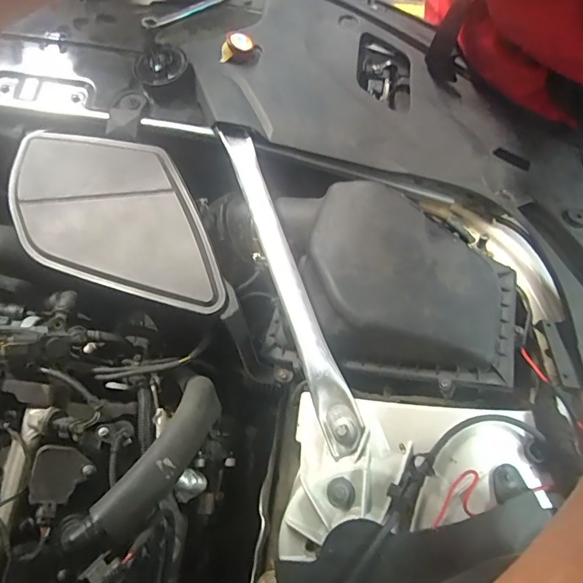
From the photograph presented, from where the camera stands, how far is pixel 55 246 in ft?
1.722

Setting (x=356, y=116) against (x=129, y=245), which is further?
(x=356, y=116)

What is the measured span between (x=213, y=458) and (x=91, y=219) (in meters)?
0.352

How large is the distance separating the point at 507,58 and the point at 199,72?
390 millimetres

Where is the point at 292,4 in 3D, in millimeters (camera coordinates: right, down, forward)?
(2, -432, 698)

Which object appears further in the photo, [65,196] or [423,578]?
[65,196]

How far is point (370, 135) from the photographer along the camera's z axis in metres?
0.603

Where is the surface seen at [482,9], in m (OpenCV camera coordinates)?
(0.229, -0.339, 0.556)

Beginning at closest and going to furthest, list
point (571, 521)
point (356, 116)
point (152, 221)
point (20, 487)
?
1. point (571, 521)
2. point (20, 487)
3. point (152, 221)
4. point (356, 116)

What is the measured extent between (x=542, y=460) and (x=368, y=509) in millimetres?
174

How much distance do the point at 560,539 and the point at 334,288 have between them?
0.924ft

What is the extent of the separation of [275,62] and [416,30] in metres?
0.237

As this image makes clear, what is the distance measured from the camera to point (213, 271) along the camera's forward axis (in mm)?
530

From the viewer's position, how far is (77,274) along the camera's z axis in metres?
0.522

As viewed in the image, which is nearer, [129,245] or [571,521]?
[571,521]

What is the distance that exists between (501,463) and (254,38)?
24.26 inches

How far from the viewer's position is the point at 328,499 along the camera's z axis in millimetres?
427

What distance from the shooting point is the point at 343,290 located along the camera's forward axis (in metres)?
0.482

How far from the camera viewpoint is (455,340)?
47.0cm

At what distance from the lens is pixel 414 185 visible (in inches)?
23.98

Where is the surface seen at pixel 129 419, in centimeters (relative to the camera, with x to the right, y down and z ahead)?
(-17.8, 14.1, 50.9)

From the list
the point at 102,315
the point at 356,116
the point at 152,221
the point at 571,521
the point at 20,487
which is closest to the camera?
the point at 571,521

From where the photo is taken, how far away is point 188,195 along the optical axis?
559mm
